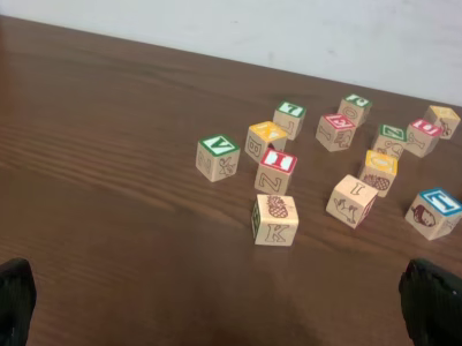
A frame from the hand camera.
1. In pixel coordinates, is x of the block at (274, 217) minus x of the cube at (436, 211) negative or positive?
negative
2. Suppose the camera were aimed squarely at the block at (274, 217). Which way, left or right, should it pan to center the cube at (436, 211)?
right
